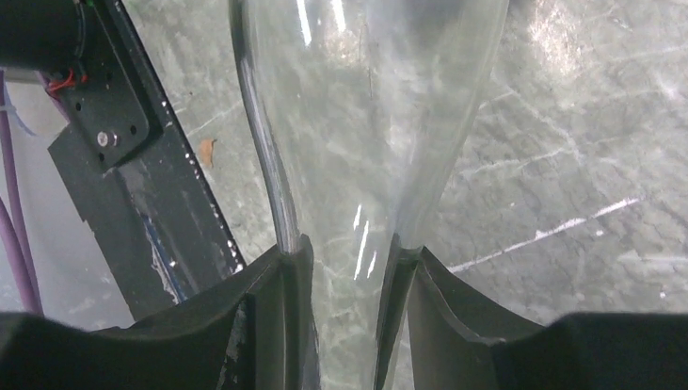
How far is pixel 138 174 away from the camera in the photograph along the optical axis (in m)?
0.296

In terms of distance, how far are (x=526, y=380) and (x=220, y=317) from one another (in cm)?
5.5

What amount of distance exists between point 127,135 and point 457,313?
273 millimetres

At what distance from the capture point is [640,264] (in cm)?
17.1

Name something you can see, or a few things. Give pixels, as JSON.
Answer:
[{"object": "clear wine bottle", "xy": [365, 86]}]

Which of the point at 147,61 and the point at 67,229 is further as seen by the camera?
the point at 67,229

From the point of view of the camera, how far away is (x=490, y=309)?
0.083 metres

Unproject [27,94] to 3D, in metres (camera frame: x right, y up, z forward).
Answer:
(-0.251, 0.080, 0.337)

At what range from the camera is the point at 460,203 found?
20.2 cm

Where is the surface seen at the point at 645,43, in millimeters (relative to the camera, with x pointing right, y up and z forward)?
(123, 62, 159)

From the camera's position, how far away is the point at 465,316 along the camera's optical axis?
7.8 cm

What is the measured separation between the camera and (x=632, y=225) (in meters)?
0.170

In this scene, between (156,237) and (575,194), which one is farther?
(156,237)

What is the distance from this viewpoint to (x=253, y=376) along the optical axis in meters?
0.094

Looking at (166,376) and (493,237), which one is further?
(493,237)

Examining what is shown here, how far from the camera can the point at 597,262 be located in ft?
0.586

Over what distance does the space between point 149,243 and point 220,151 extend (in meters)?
0.095

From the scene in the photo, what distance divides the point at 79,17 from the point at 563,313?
13.33 inches
